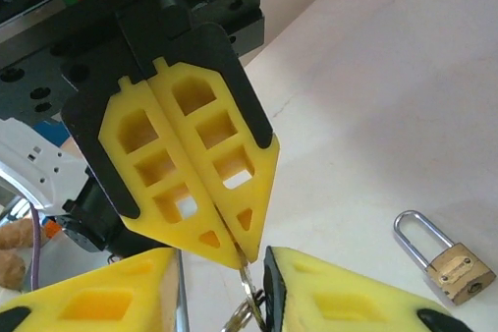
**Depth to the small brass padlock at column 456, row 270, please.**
I'd estimate 23.5 centimetres.

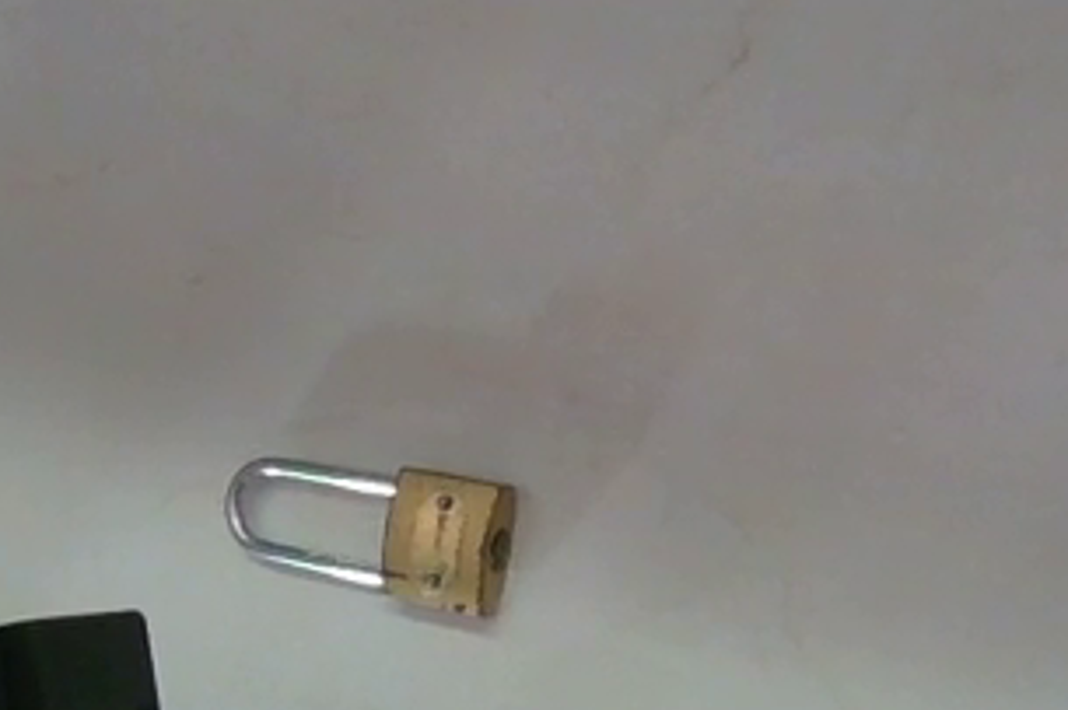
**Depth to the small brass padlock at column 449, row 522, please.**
I'd estimate 30.2 centimetres.

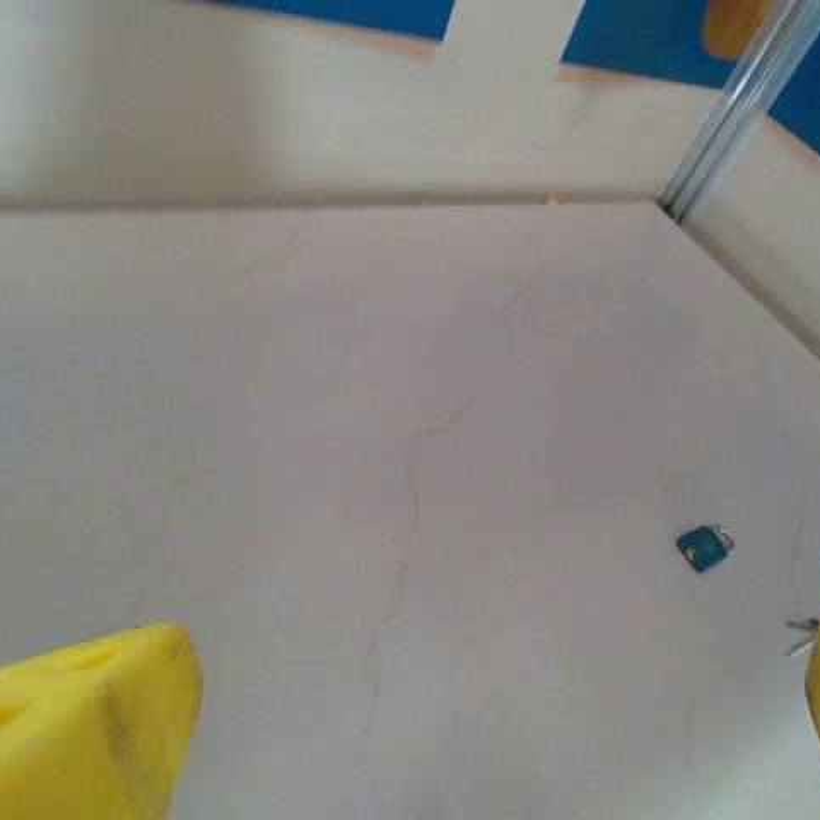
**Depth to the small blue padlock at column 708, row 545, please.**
I'd estimate 41.9 centimetres.

